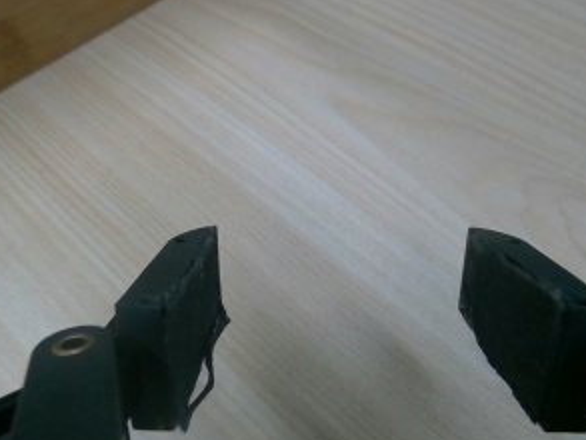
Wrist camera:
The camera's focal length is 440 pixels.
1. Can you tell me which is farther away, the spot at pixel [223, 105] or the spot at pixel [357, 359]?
The spot at pixel [223, 105].
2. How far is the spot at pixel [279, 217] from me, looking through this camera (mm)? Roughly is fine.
146 millimeters.
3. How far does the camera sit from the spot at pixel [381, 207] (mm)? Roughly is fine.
148 millimeters.
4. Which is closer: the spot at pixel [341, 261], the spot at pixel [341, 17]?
The spot at pixel [341, 261].
